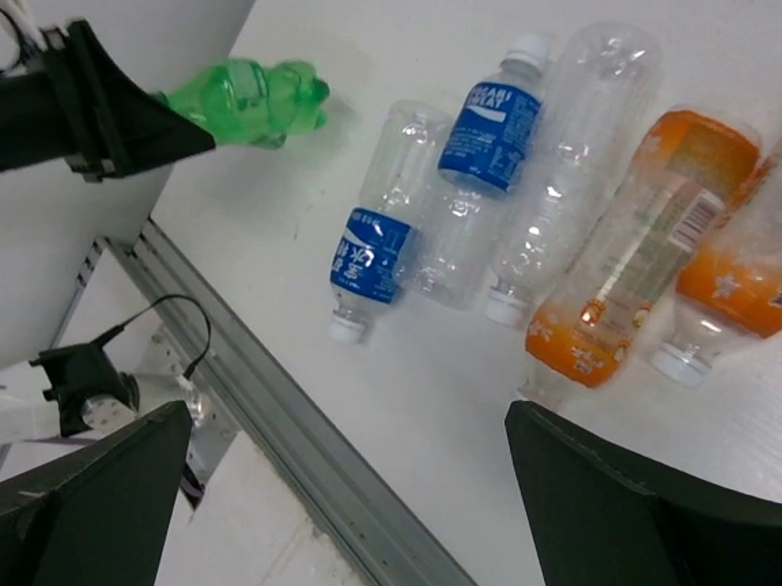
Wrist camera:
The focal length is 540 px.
Looking at this photo's reflection in a mirror, which side of the picture is the green bottle at (245, 102) on, left or right? Answer: Right
If the green bottle at (245, 102) were nudged slightly rightward in the image, would it get farther sideways from the orange plastic bottle at (692, 159)? Answer: No
After mirroring the image top-to-bottom, is the orange plastic bottle at (692, 159) on the left or right side? Answer: Right
Using the usual image convention with the origin at the top-left corner, which has a smaller row index: the orange plastic bottle at (692, 159) or the white cap at (671, 360)? Answer: The orange plastic bottle
